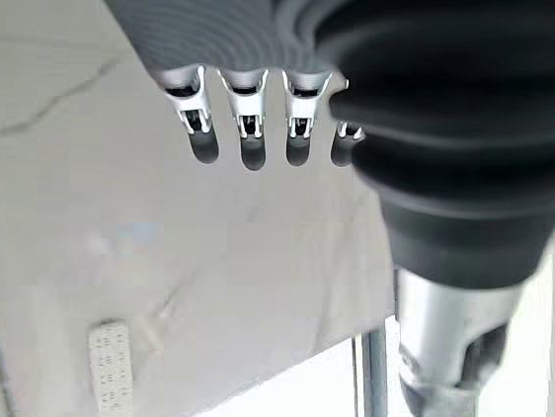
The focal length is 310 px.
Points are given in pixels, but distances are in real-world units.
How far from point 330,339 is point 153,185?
2.406 feet

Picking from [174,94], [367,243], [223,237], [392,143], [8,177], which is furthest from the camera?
[367,243]

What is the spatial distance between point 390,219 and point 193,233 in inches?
28.38

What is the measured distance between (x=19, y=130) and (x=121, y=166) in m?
0.168

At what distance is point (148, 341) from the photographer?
0.691m

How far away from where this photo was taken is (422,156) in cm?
5.5

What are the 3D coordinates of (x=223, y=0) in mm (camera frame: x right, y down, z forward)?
(-9, -36, 56)

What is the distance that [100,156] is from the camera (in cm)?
64.7

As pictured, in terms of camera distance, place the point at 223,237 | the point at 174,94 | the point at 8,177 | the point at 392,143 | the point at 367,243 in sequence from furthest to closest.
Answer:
the point at 367,243, the point at 223,237, the point at 8,177, the point at 174,94, the point at 392,143

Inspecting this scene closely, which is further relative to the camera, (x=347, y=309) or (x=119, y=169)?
(x=347, y=309)

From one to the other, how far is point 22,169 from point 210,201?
1.159 ft

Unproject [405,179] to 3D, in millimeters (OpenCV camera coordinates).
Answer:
(25, -6, 58)

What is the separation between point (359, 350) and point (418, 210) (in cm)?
118.0

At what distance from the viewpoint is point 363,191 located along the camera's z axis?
3.407ft

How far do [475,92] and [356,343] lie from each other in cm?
117.6

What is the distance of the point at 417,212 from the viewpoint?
0.060 m

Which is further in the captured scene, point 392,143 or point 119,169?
point 119,169

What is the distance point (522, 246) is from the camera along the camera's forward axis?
2.14 inches

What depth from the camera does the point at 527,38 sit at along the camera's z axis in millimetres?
39

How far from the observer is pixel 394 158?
60 mm

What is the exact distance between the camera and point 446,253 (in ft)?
0.196

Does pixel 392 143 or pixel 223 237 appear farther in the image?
pixel 223 237

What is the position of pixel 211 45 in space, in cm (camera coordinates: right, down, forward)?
(-1.5, -3.7, 7.3)
